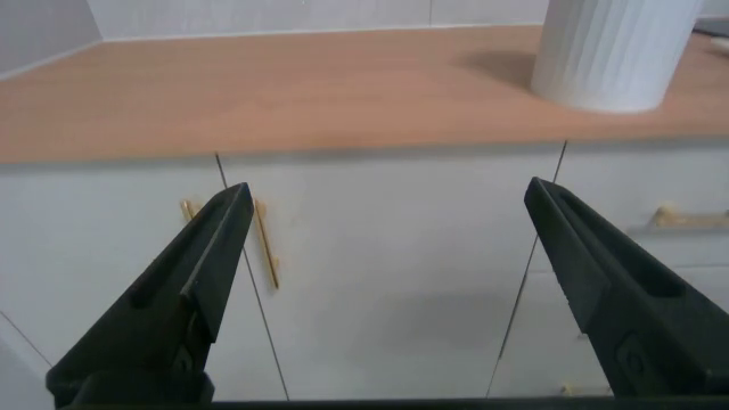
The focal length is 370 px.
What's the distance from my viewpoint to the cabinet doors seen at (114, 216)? Approximately 46.0 centimeters
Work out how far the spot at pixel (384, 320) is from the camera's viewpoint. Approximately 61.7 centimeters
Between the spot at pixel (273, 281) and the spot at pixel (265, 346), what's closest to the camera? The spot at pixel (273, 281)
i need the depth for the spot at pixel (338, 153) Approximately 40.7 centimeters
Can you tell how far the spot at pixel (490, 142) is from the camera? Approximately 39.4 centimeters
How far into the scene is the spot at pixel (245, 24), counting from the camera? Approximately 87.5 centimeters
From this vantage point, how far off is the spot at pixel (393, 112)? Approximately 42.9 centimeters
